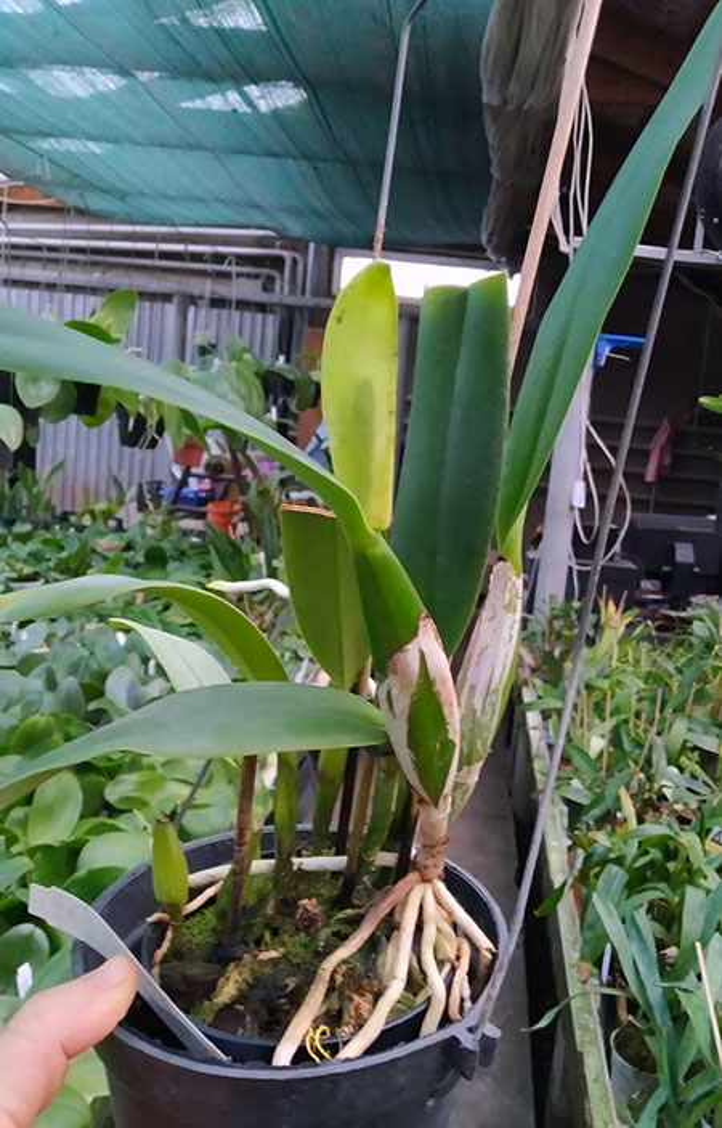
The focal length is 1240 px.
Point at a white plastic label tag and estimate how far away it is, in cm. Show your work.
Location: (109, 947)
Edge pixels: (32, 884), (227, 1061)
Size in the image = sqrt((227 - 32)^2 + (1061 - 884)^2) = 263 px
True size: about 9.8 cm
Distance = focal length * true size / size in the image = 1240 * 9.8 / 263 = 46.2 cm
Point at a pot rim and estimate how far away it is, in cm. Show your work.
Location: (296, 1071)
Edge pixels: (74, 971), (482, 1000)
Size in the image = sqrt((482 - 74)^2 + (1000 - 971)^2) = 409 px
True size: about 15.2 cm
Distance = focal length * true size / size in the image = 1240 * 15.2 / 409 = 46.1 cm
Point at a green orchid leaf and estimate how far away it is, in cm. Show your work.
Location: (453, 448)
Edge pixels: (446, 650), (469, 288)
Size in the image = sqrt((469 - 446)^2 + (650 - 288)^2) = 363 px
True size: about 15.2 cm
Distance = focal length * true size / size in the image = 1240 * 15.2 / 363 = 51.9 cm
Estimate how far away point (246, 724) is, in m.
0.460
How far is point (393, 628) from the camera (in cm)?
47.2
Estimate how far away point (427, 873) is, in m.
0.524
